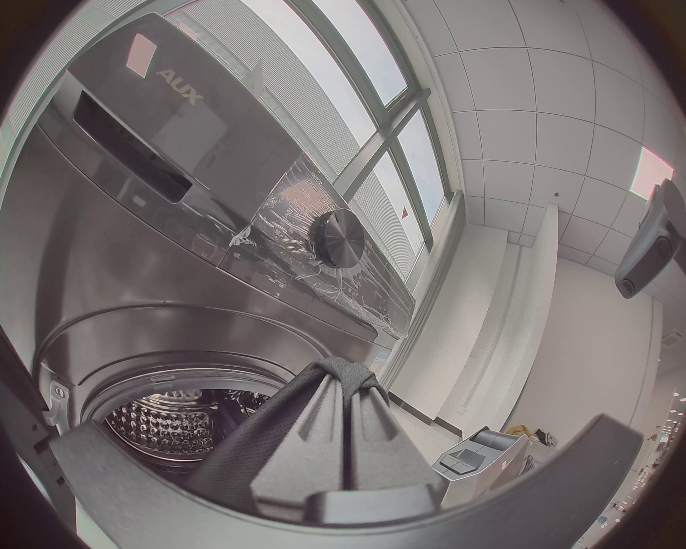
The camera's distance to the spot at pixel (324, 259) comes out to 17 cm.
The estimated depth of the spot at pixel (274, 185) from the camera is 13 cm.
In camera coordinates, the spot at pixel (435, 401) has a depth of 184 cm.
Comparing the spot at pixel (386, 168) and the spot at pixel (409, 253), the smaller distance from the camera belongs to the spot at pixel (386, 168).
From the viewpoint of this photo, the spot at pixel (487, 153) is 142 cm away.
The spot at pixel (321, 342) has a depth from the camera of 22 cm.
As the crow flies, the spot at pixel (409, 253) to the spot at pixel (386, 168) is 100 cm.
